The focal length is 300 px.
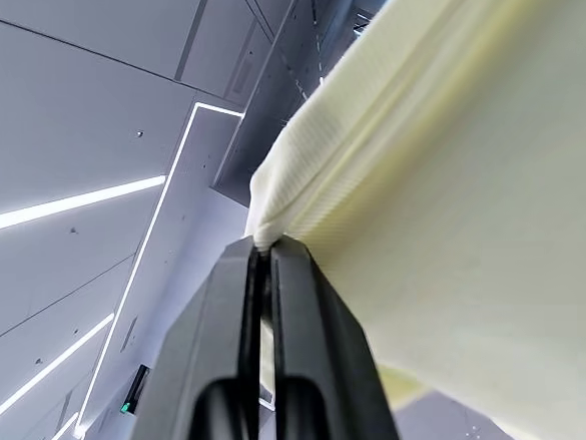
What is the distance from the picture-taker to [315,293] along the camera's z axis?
0.066 m

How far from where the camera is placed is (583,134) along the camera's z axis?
0.407 feet

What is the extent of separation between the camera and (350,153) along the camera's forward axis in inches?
3.25

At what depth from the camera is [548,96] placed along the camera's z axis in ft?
0.404

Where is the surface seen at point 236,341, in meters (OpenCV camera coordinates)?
(-0.011, 0.024, 0.058)

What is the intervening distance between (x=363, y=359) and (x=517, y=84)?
4.88 inches

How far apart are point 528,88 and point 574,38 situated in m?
0.026

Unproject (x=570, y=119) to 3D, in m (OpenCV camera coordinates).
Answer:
(0.111, -0.040, 0.124)

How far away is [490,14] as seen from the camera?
4.24 inches

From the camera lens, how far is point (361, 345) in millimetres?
61

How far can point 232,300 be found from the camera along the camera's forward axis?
0.066 meters

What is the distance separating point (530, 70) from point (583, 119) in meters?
0.030

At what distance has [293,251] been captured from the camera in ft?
0.243

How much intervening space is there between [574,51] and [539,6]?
2.3cm

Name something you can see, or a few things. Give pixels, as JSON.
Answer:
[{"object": "T-shirt", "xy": [450, 184]}]
